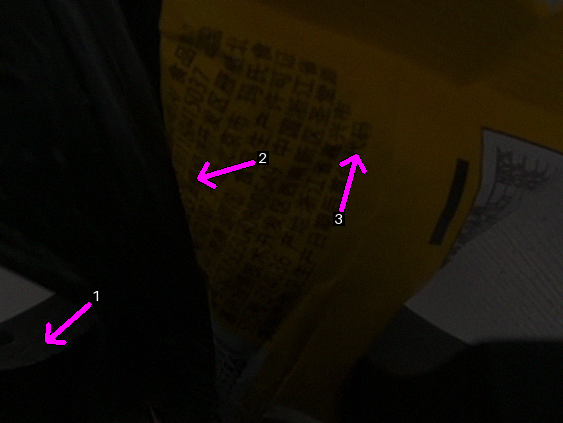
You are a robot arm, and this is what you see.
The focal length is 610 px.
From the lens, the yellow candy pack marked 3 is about 2.6 inches away.
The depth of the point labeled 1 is 3.0 inches.
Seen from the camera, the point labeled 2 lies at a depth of 2.8 inches.
